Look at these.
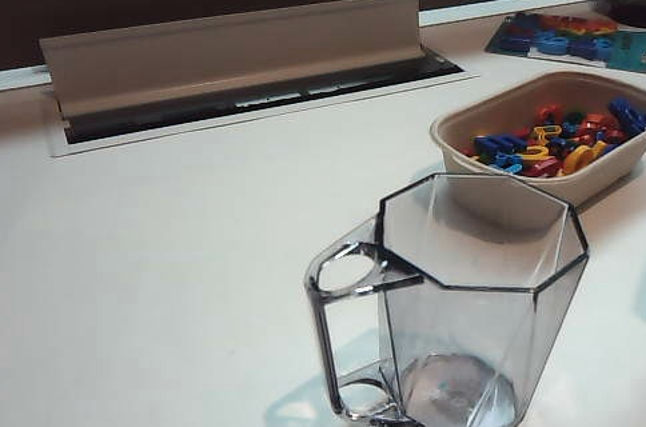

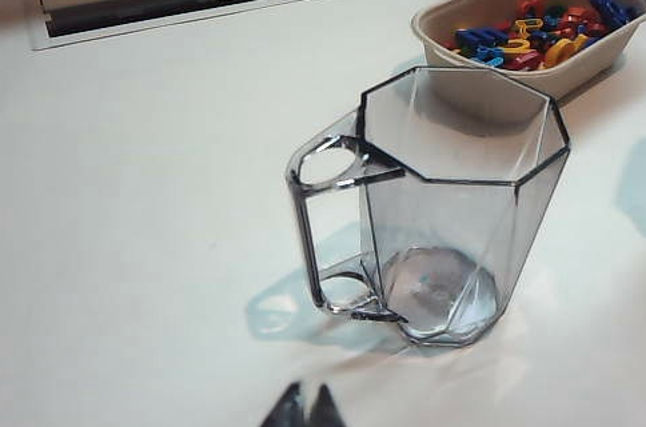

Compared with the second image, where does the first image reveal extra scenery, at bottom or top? Top
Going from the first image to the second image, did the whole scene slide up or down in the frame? Up
